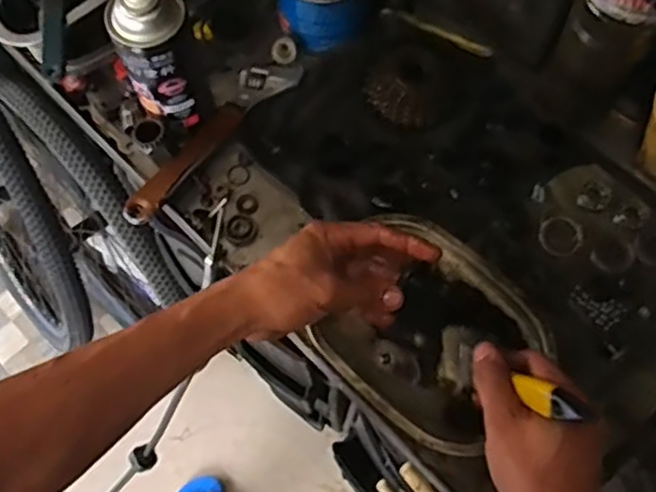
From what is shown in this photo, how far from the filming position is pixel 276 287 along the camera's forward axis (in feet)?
1.620

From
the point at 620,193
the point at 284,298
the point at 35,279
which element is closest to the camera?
the point at 284,298

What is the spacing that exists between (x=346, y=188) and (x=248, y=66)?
0.181m

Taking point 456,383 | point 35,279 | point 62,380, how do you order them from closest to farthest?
point 62,380, point 456,383, point 35,279

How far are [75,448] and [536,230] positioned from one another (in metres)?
0.436

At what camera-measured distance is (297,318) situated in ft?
1.647

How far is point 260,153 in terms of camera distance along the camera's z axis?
683 millimetres

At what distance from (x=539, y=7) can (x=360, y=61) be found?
18.4 cm

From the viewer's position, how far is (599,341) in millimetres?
608

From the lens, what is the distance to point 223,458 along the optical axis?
1.406 metres

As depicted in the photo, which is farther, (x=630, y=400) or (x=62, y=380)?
(x=630, y=400)

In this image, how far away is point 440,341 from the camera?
1.906 ft

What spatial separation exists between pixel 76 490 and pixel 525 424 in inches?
44.66

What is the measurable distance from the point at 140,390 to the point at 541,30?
48.0 cm

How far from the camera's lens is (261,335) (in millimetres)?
518

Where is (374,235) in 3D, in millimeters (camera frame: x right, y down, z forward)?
(36, -8, 526)

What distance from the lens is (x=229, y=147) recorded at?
0.690 m

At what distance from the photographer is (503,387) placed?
1.570 feet

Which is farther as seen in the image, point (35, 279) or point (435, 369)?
point (35, 279)

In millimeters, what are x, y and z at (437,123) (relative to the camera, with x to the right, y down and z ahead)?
(110, -123, 687)

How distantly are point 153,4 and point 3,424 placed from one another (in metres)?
0.321

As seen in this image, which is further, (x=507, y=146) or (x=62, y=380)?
(x=507, y=146)

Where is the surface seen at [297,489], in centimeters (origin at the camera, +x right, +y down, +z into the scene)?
(-5.8, 48.1, 137.9)
